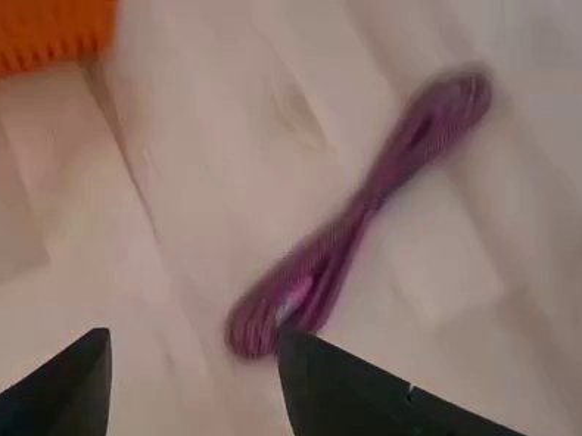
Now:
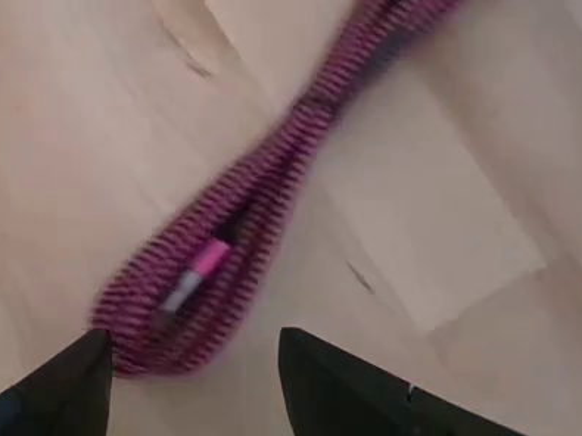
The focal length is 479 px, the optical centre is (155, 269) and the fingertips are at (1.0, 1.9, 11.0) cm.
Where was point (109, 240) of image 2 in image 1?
[247, 255]
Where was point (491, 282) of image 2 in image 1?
[473, 303]
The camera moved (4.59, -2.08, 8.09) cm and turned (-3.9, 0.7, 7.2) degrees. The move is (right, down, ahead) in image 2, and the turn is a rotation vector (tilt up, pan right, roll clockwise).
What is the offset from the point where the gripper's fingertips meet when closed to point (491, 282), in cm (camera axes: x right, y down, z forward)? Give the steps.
Same point in image 1: (473, 303)
Lens distortion: small
Corrected for the turn = (473, 303) rotated by (3.9, -0.7, -7.2) degrees = (464, 231)
Disparity in y = 231 - 282 = -51 px
Pixels from centre = 231 - 269 = -38 px
Depth = (focal length * move down - pixels from centre * move ahead) / disparity = (479 * (-2.08) - (-38) * 8.09) / (-51) = (-996.32 - (-307.42)) / (-51) = -688.9 / (-51) = 13.5 cm
Right of the camera = (x - centre x) * depth / focal length = (491 - 155) * 13.5 / 479 = 9.5 cm
Down from the camera = (y - centre y) * depth / focal length = (282 - 269) * 13.5 / 479 = 0.4 cm
From the fingertips = (right, down, depth) - fingertips = (9.5, 0.4, 13.5) - (1.0, 1.9, 11.0) = (8.5, -1.5, 2.5) cm
Between the fingers? no
